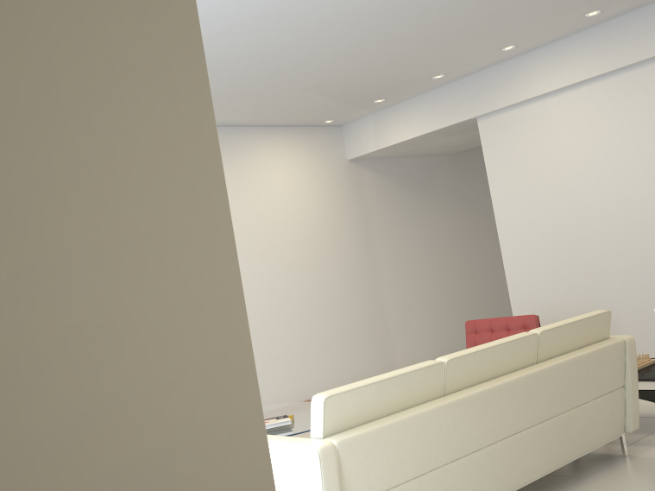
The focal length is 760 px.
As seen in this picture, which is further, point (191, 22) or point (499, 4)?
point (499, 4)

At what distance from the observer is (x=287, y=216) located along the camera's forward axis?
8.62 metres

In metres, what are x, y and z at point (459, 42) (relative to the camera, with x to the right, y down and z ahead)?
(1.14, -1.75, 6.57)

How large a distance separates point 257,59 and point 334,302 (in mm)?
3627

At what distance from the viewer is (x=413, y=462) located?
3451mm

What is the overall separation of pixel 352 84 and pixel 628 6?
8.25ft

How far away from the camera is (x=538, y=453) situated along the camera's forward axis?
162 inches

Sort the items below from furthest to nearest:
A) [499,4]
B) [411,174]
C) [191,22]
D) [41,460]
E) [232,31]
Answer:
[411,174]
[499,4]
[232,31]
[191,22]
[41,460]

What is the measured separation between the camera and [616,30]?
663 cm

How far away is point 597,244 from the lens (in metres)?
7.08

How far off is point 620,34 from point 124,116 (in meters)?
6.47

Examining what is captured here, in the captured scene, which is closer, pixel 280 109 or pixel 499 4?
pixel 499 4

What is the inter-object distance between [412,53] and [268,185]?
2.54m

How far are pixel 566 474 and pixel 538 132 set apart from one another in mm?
3767

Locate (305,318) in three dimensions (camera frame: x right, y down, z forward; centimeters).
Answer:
(-24, 82, 858)

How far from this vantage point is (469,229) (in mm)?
10646

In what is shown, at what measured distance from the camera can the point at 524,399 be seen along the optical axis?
13.1 ft

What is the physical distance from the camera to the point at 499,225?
787 cm

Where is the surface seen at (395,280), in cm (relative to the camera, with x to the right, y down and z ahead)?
(85, 44, 958)

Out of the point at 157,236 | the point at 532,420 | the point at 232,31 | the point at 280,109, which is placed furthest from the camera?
the point at 280,109

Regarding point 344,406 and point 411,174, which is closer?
point 344,406

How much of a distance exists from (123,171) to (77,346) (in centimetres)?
24

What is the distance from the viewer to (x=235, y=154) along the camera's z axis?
8272 millimetres
